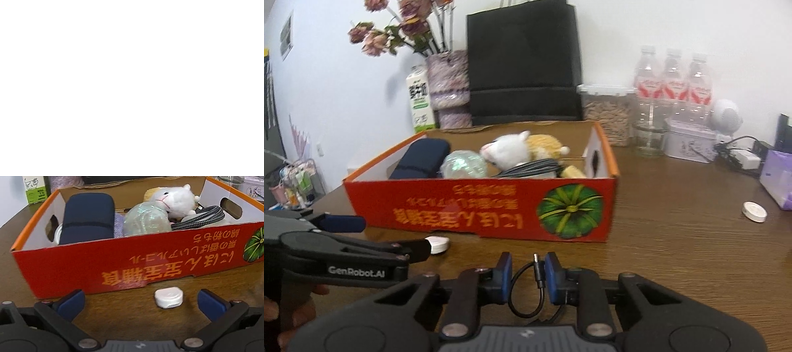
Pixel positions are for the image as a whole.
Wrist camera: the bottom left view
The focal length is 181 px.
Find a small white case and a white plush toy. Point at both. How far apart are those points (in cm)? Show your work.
Small white case: pixel (169, 297), depth ~ 16.8 cm
White plush toy: pixel (177, 200), depth ~ 24.8 cm
Gap across the image ~ 11.7 cm
Depth gap = 24.8 - 16.8 = 8.0 cm
Distance = sqrt(gap across the image**2 + depth gap**2) = sqrt(11.7**2 + 8.0**2) = 14.2 cm
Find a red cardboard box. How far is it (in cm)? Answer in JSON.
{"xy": [143, 263], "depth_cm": 17.6}
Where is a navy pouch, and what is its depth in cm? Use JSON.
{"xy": [88, 219], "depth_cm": 22.1}
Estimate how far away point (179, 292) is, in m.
0.176
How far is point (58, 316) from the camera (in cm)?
7.7
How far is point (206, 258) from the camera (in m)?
0.191
